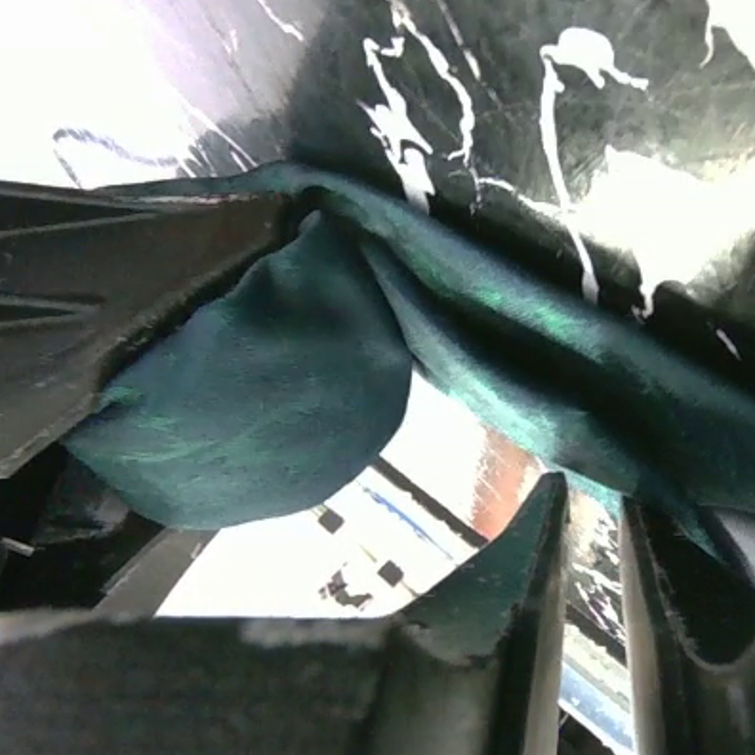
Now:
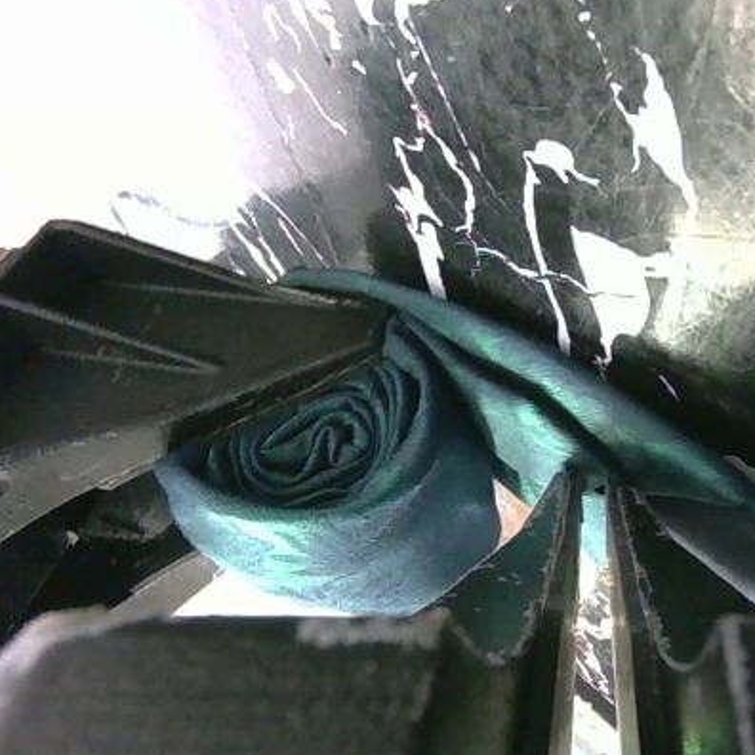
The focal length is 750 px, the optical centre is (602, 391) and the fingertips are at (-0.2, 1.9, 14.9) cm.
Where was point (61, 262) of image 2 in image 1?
out of view
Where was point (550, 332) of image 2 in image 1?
[570, 278]
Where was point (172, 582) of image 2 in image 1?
[146, 572]
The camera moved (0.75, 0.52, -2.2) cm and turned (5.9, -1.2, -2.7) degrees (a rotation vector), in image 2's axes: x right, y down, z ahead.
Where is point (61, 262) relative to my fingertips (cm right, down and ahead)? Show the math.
Same point in image 1: out of view, so can't triangulate
Estimated depth ≈ 16.2 cm
Right of the camera ≈ -11.9 cm
Down from the camera ≈ -2.8 cm
From the fingertips = (right, down, depth) - fingertips = (-11.9, -2.8, 16.2) - (-0.2, 1.9, 14.9) = (-11.7, -4.7, 1.3) cm
Between the fingers? no
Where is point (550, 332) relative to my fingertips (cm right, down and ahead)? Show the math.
Same point in image 1: (570, 278)
Lens distortion: small
Corrected for the turn = (570, 278) rotated by (-5.9, 1.2, 2.7) degrees = (589, 355)
Shift in x = 589 - 550 = 39 px
Pixels from centre = 589 - 602 = -13 px
Depth = (focal length * move right - pixels from centre * move ahead) / shift = (750 * 0.75 - (-13) * (-2.2)) / 39 = (562.5 - 28.6) / 39 = 533.9 / 39 = 13.7 cm
Right of the camera = (x - centre x) * depth / focal length = (550 - 602) * 13.7 / 750 = -0.9 cm
Down from the camera = (y - centre y) * depth / focal length = (332 - 391) * 13.7 / 750 = -1.1 cm
From the fingertips = (right, down, depth) - fingertips = (-0.9, -1.1, 13.7) - (-0.2, 1.9, 14.9) = (-0.7, -3.0, -1.2) cm
Between the fingers? no
